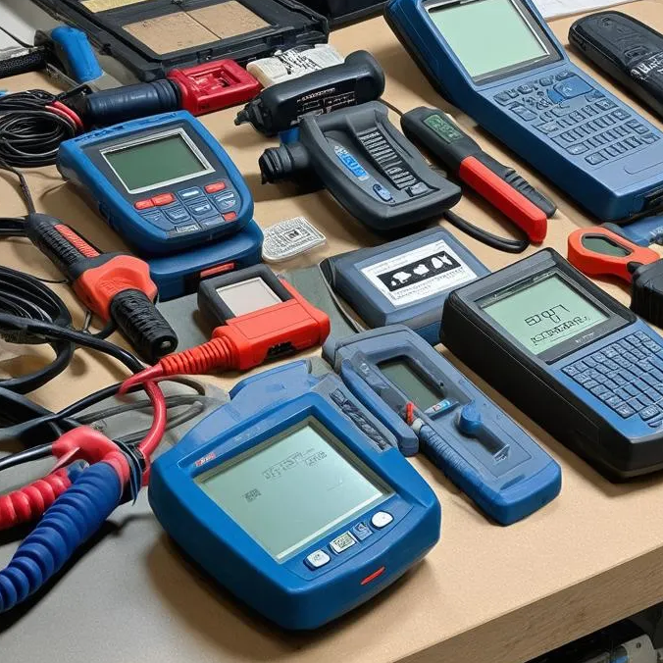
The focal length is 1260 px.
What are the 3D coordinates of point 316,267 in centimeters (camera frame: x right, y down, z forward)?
(-1, -5, 99)

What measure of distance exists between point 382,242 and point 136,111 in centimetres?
28

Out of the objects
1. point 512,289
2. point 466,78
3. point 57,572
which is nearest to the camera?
point 57,572

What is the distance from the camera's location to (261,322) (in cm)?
89

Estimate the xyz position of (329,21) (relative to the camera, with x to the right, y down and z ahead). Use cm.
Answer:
(0, -33, 133)

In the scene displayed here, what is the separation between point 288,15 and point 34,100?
27cm

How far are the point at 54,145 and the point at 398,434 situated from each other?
505 millimetres

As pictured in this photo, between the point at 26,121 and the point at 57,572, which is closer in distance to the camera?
the point at 57,572

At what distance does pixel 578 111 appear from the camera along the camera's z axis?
1.10 metres

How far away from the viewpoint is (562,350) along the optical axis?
2.80ft

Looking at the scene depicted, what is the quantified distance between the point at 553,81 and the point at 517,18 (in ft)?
0.30

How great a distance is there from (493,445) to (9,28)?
2.61 ft

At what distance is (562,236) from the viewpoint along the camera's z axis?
1.02 meters

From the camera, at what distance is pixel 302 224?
103 centimetres

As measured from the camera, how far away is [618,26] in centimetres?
123

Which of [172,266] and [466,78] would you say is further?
[466,78]

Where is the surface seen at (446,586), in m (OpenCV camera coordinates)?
(0.07, 0.15, 0.74)

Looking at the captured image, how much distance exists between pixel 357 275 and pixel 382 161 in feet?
0.47

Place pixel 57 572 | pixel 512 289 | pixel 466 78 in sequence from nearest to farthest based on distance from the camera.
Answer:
1. pixel 57 572
2. pixel 512 289
3. pixel 466 78

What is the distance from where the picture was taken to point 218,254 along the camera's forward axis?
97 cm

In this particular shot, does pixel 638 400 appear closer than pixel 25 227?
Yes

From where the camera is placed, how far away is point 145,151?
1.02m

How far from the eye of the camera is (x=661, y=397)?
2.67 feet
